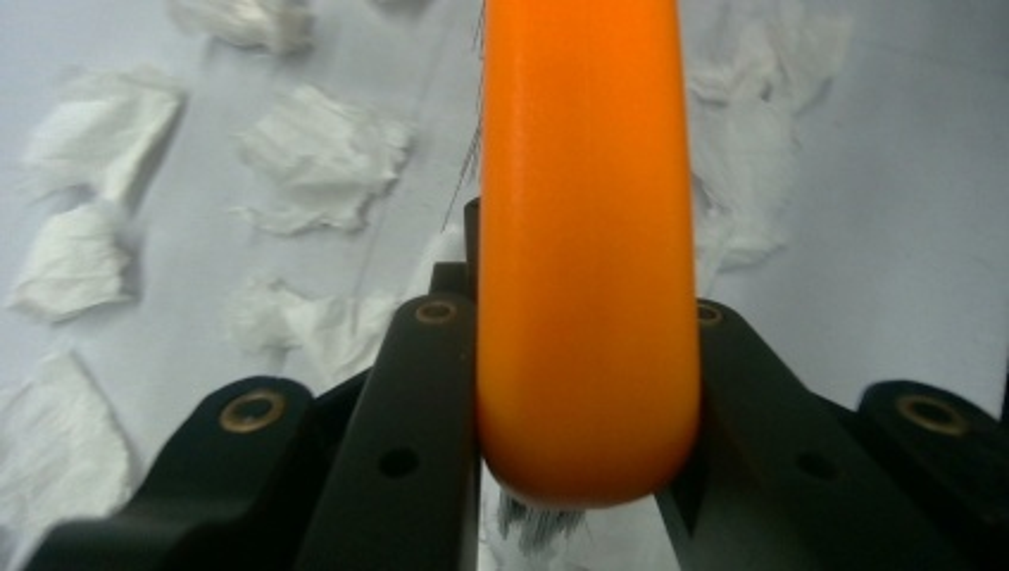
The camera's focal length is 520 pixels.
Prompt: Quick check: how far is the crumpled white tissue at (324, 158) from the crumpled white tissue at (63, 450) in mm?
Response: 124 mm

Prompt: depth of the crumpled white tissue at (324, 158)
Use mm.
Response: 171 mm

